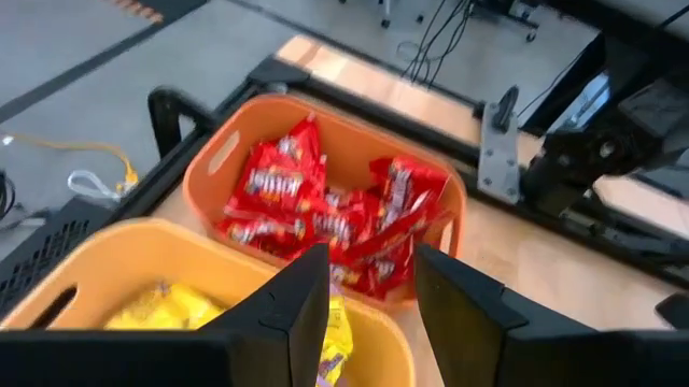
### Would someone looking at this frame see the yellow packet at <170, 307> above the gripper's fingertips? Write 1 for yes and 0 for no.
0

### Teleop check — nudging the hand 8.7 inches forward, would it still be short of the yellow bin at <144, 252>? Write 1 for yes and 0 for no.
0

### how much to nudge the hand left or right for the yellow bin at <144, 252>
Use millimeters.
left: 140 millimeters

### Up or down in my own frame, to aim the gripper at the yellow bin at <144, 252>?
down

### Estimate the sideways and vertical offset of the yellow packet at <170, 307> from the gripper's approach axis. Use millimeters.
left: 130 millimeters and down: 95 millimeters

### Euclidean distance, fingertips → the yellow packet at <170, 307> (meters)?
around 0.189 meters

